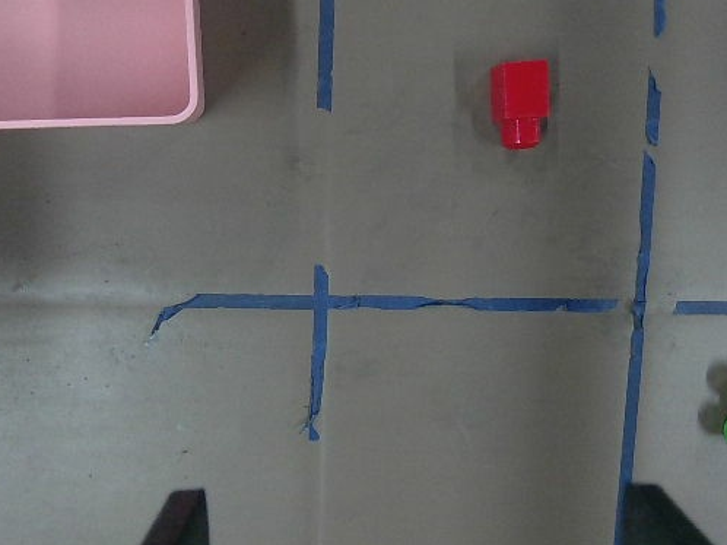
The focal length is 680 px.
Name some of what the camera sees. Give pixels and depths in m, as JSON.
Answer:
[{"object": "red block", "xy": [518, 101], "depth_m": 0.446}]

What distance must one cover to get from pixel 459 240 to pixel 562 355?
118mm

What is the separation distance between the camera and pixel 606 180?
492mm

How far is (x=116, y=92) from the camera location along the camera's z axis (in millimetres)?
447

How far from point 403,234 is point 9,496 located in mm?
333

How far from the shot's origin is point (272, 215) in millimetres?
471

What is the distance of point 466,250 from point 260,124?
17.0cm

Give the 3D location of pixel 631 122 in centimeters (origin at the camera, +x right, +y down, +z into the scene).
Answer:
(19.3, -10.9, 48.8)

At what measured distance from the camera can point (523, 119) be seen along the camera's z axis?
451 millimetres

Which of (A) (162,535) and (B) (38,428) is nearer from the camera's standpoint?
(A) (162,535)

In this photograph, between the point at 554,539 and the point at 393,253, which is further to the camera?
the point at 554,539

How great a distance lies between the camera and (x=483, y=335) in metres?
0.498

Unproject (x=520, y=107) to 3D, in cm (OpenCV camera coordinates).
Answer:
(10.4, -10.9, 44.7)

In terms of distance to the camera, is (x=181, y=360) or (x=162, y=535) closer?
(x=162, y=535)

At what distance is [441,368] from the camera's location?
498 millimetres

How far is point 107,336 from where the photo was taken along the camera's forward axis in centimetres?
47.0

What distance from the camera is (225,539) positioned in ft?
1.635

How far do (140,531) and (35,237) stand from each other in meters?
0.221
